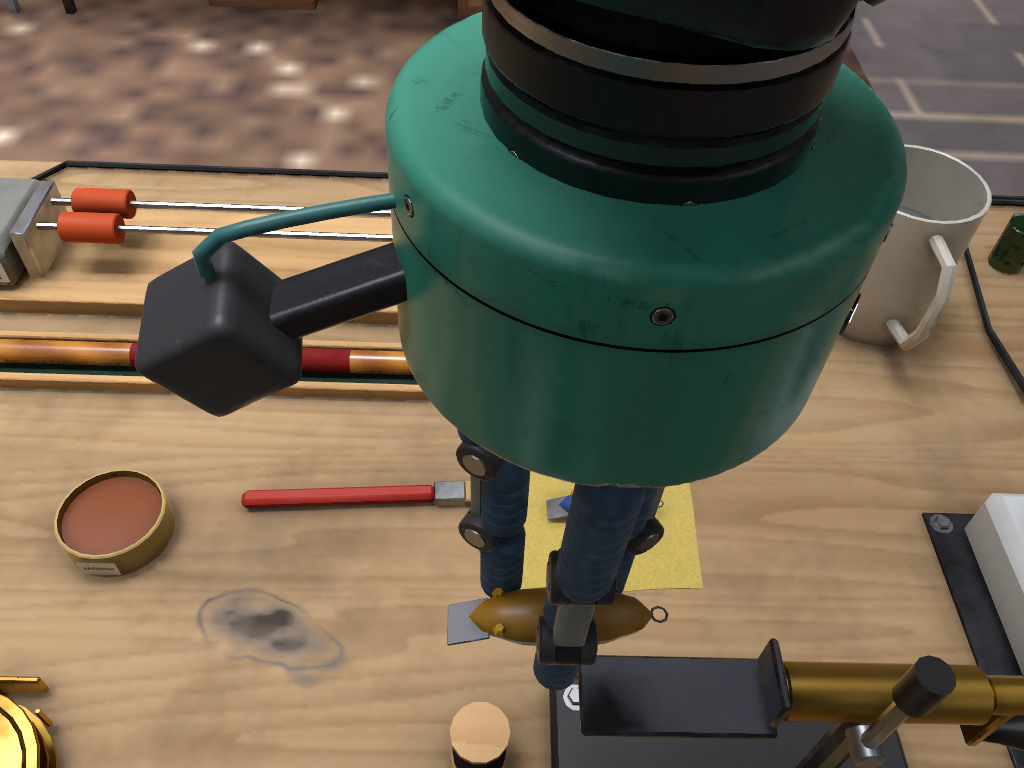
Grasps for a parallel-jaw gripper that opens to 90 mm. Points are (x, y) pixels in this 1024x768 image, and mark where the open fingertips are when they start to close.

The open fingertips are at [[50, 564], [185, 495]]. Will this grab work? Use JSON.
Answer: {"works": true}

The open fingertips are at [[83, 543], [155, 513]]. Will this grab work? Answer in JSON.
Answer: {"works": false, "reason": "too_narrow"}

